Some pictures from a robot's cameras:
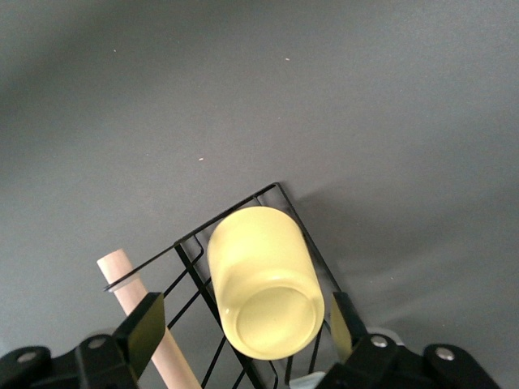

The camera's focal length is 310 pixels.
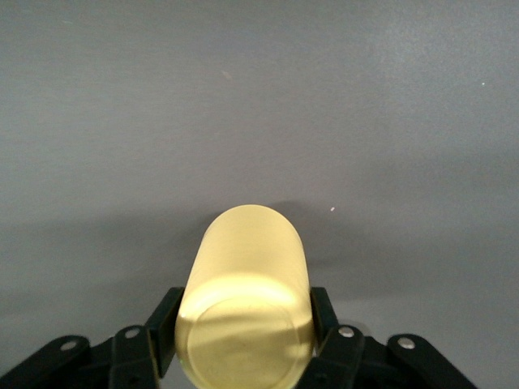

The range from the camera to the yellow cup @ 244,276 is 120 mm.
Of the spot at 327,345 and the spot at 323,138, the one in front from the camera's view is the spot at 327,345.
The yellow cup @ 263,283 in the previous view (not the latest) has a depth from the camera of 167 mm.
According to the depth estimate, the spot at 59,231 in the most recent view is 247 mm from the camera.
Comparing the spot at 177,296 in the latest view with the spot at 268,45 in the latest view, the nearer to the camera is the spot at 177,296 in the latest view.
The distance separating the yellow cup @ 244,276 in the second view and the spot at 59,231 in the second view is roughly 200 mm.
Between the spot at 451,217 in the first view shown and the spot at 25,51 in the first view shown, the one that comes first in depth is the spot at 451,217 in the first view shown.
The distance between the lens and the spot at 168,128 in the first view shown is 331 mm.
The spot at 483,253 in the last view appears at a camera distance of 246 mm.
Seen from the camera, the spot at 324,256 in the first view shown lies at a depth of 315 mm.
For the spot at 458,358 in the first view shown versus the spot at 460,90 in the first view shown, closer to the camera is the spot at 458,358 in the first view shown.
